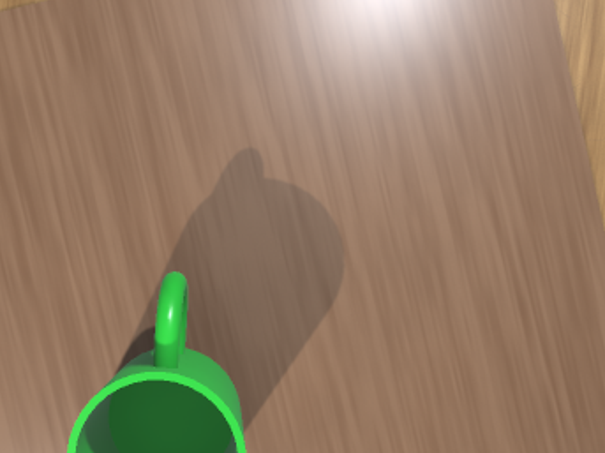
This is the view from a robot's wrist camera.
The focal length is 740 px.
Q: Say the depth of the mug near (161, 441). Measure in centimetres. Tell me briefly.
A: Close to 34.0 cm.
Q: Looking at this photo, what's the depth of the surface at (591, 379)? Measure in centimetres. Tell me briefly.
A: 36.8 cm or so.
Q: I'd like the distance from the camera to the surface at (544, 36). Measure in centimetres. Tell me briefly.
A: 37.4 cm, roughly.
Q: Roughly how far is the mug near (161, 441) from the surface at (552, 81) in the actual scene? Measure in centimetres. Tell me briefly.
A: Close to 25.2 cm.
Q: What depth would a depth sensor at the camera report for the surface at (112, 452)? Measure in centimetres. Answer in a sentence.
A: It's about 32.6 cm away.
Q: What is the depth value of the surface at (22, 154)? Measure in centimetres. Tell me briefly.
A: Roughly 34.4 cm from the viewpoint.
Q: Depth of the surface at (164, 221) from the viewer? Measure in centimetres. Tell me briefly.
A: Roughly 35.0 cm from the viewpoint.
